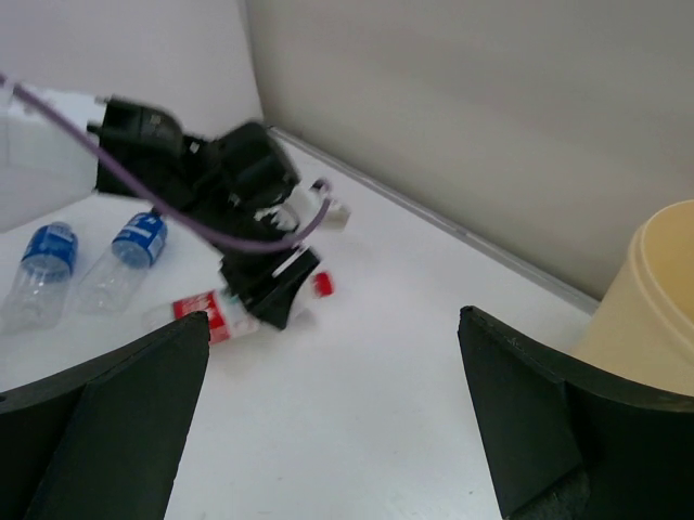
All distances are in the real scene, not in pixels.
Question: I'd like to know the distance between the spot at pixel x=156, y=112 and the spot at pixel x=503, y=165. Use a full sentence.
Answer: The 3D distance between the spot at pixel x=156, y=112 and the spot at pixel x=503, y=165 comes to 50.4 cm.

Question: How far off is the spot at pixel x=114, y=471 from whoever took this picture? Use a full sentence.
Answer: The spot at pixel x=114, y=471 appears at a camera distance of 8.9 cm.

Question: please estimate depth for the spot at pixel x=156, y=112
Use a full sentence.
Answer: Along the camera's viewing axis, the spot at pixel x=156, y=112 is 35.8 cm out.

Question: How far does the camera sit from the spot at pixel x=24, y=223? Use a full sentence.
Answer: The camera is separated from the spot at pixel x=24, y=223 by 75.5 cm.

Question: How far away does the spot at pixel x=127, y=207 sit from the point where this was shot? Use a full sentence.
Answer: Seen from the camera, the spot at pixel x=127, y=207 lies at a depth of 78.5 cm.

